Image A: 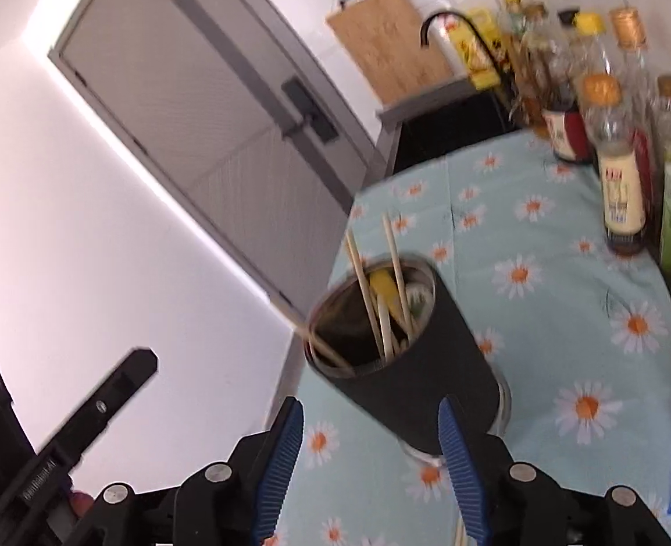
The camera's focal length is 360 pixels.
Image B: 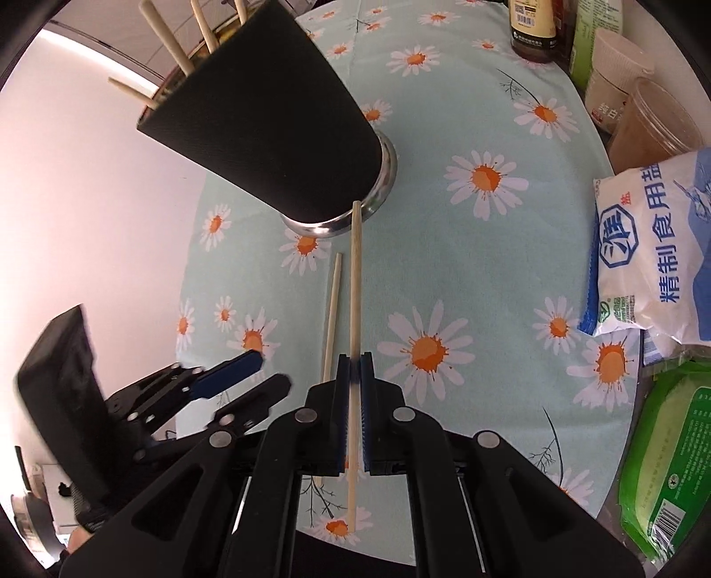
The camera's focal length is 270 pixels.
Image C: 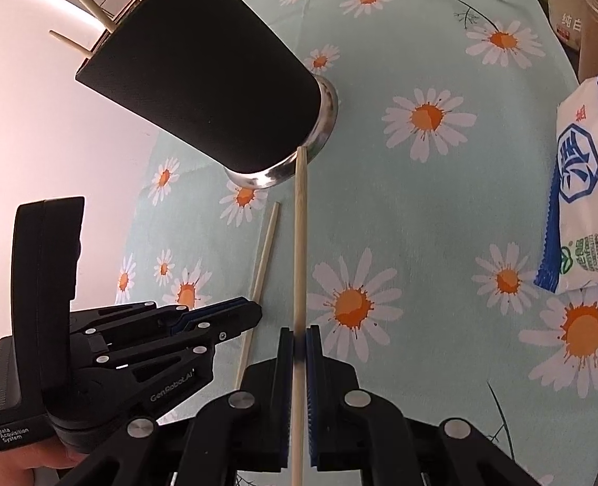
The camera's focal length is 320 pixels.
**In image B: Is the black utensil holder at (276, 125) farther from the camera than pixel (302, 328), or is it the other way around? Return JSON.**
{"value": "pixel (302, 328)"}

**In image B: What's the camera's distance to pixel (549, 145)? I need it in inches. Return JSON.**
{"value_in": 5.9}

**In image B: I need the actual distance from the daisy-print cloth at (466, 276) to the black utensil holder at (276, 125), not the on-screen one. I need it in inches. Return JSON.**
{"value_in": 5.8}

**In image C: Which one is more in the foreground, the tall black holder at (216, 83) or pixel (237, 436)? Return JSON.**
{"value": "pixel (237, 436)"}

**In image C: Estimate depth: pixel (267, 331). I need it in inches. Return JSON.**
{"value_in": 8.5}

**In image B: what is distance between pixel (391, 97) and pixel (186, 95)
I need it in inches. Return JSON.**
{"value_in": 8.4}

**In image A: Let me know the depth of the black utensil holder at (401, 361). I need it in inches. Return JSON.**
{"value_in": 7.7}

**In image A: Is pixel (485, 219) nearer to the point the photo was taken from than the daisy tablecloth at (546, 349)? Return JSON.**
{"value": false}

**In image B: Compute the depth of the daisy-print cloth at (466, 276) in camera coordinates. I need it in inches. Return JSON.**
{"value_in": 6.8}

